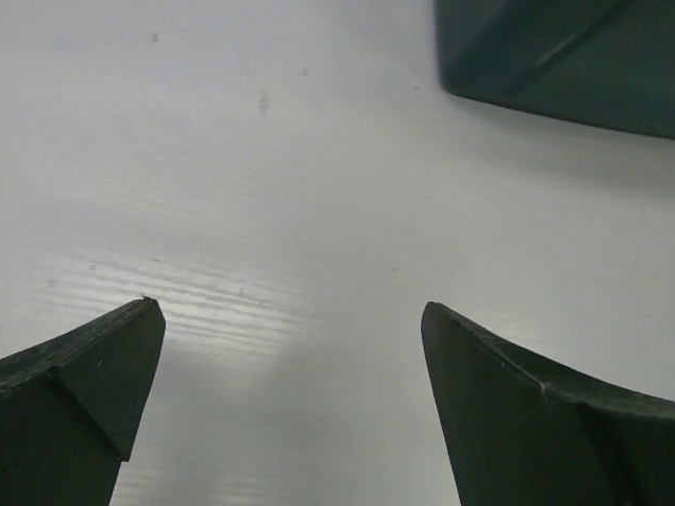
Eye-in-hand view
- What distance separates the spot at [205, 376] from the camera?
- 0.231 m
- Relative to the camera, is the spot at [651, 276] farther off than the spot at [311, 333]?
- yes
- distance camera the spot at [128, 225]
- 0.236 m
- Find the distance between the spot at [470, 286] and the camera.
- 0.289 m
- what depth is the spot at [152, 115] at
- 0.253 m
- what depth is the spot at [180, 399] at
- 0.225 m
